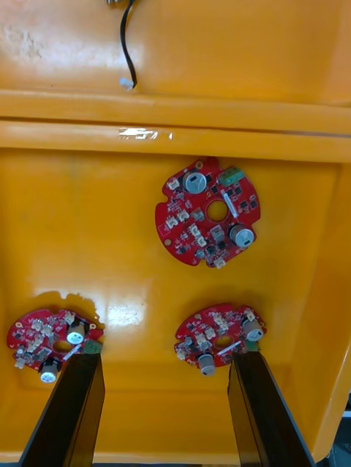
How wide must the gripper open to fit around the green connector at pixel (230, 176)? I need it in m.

0.018

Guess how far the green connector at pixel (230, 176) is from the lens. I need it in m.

0.226

